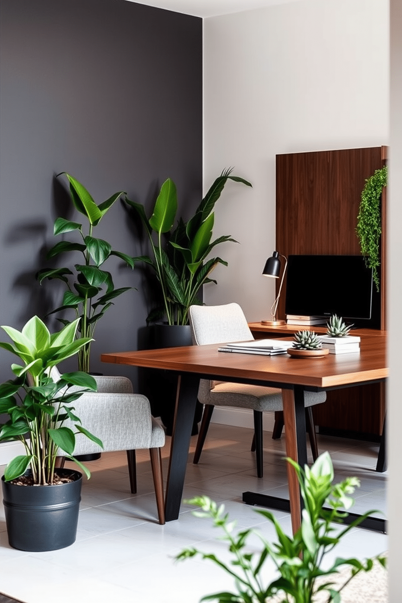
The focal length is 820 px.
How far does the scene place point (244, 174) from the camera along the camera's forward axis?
6.09m

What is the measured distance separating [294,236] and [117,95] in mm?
1556

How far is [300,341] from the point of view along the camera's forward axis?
12.3ft

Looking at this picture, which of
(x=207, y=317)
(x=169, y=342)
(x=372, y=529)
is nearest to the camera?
(x=372, y=529)

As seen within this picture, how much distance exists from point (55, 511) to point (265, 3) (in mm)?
4014

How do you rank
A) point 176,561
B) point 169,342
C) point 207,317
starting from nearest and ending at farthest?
point 176,561 → point 207,317 → point 169,342

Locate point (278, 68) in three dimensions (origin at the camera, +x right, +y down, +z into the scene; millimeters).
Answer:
(549, -1657, 5848)

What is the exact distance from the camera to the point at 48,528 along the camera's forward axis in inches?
129

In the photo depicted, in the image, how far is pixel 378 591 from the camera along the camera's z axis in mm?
2195

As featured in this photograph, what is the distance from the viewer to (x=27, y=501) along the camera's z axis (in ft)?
10.6

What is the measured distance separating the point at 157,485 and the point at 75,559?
52 centimetres

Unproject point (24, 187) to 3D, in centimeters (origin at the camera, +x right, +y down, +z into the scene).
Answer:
(-108, -70, 505)

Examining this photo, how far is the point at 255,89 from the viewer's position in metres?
5.99

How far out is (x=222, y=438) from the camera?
18.6ft

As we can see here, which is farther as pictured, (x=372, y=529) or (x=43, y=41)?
(x=43, y=41)

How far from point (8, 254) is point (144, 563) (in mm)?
2364

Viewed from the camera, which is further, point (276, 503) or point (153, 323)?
point (153, 323)

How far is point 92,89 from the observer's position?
17.9ft

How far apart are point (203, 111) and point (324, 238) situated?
1.56 m

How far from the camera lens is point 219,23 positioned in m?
6.18

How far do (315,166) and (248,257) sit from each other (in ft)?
3.00

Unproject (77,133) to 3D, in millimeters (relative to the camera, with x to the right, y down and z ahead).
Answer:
(-808, -1099, 5363)
